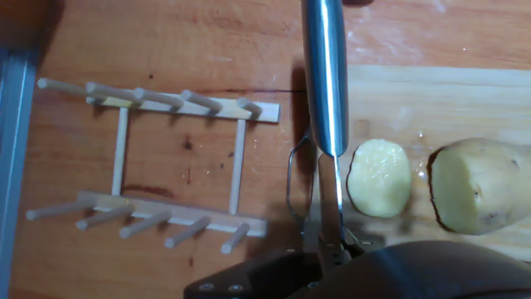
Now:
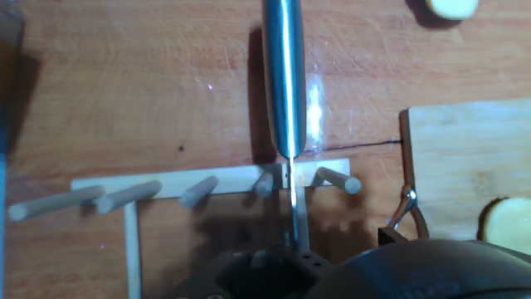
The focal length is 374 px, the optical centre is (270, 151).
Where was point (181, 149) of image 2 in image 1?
[151, 77]
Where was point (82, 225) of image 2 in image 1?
[79, 122]
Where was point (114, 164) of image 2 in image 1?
[104, 82]
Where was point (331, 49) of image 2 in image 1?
[268, 14]
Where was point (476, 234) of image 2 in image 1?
[351, 166]
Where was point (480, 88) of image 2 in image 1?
[380, 56]
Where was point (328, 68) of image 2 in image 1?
[264, 29]
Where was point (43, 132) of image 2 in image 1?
[61, 54]
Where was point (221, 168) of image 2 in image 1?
[176, 94]
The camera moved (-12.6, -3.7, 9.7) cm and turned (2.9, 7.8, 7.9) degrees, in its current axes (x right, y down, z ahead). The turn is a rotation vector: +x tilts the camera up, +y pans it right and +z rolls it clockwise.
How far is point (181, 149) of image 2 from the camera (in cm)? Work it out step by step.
Match in image 1: (151, 77)
Lens distortion: small
Corrected for the turn = (151, 77) rotated by (-2.9, -7.8, -7.9) degrees = (85, 114)
Shift in x = 85 − 181 = -96 px
Pixels from centre = 85 − 270 = -185 px
Depth = (focal length × move right − pixels from centre × move ahead) / shift = (374 × (-12.6) − (-185) × 9.7) / (-96) = (-4712.4 − (-1794.5)) / (-96) = -2917.9 / (-96) = 30.4 cm
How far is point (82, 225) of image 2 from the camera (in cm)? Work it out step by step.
Match in image 1: (79, 122)
Lens distortion: small
Corrected for the turn = (79, 122) rotated by (-2.9, -7.8, -7.9) degrees = (9, 172)
Shift in x = 9 − 82 = -73 px
Pixels from centre = 9 − 270 = -261 px
Depth = (focal length × move right − pixels from centre × move ahead) / shift = (374 × (-12.6) − (-261) × 9.7) / (-73) = (-4712.4 − (-2531.7)) / (-73) = -2180.7 / (-73) = 29.9 cm
